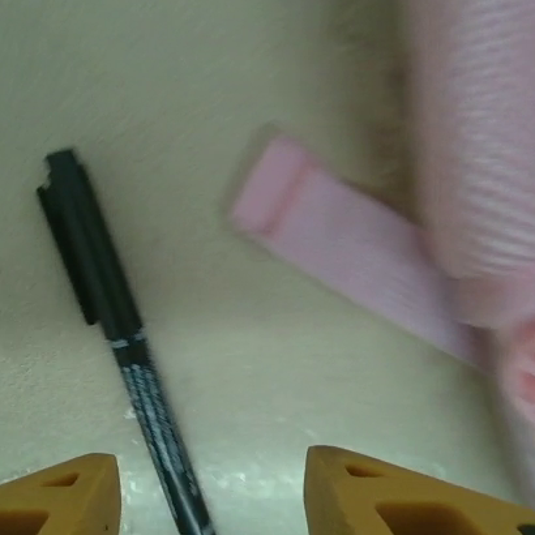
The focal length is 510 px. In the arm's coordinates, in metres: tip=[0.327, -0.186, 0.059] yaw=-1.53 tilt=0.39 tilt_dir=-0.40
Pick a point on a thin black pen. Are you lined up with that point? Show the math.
Thin black pen: at (105, 277)
Where the gripper would land: (185, 400)
Error right in the picture ≈ -0.020 m
Error up in the picture ≈ 0.034 m
Picture right, in the arm's axes = (cos(yaw), sin(yaw)) = (cos(-1.53), sin(-1.53)) = (0.041, -0.999)
Picture up, in the arm's axes = (-sin(yaw), cos(yaw)) = (0.999, 0.041)
Move = error right × picture right + error up × picture up = -0.020 × (0.041, -0.999) + 0.034 × (0.999, 0.041) = (0.033, 0.021) m
Goal = tip + move = (0.327, -0.186) + (0.033, 0.021) = (0.360, -0.165) m
Length of the move = √(0.033² + 0.021²) = 0.039 m
Lined up (within 0.02 m)? 0.039 ≥ 0.02, so no
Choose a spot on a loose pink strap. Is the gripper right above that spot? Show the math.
Loose pink strap: at (352, 243)
Where the gripper would land: (185, 400)
Error right in the picture ≈ 0.046 m
Error up in the picture ≈ 0.041 m
Picture right, in the arm's axes = (cos(yaw), sin(yaw)) = (cos(-1.53), sin(-1.53)) = (0.041, -0.999)
Picture up, in the arm's axes = (-sin(yaw), cos(yaw)) = (0.999, 0.041)
Move = error right × picture right + error up × picture up = 0.046 × (0.041, -0.999) + 0.041 × (0.999, 0.041) = (0.043, -0.044) m
Goal = tip + move = (0.327, -0.186) + (0.043, -0.044) = (0.370, -0.230) m
Length of the move = √(0.043² + (-0.044)²) = 0.062 m
Lined up (within 0.02 m)? 0.062 ≥ 0.02, so no
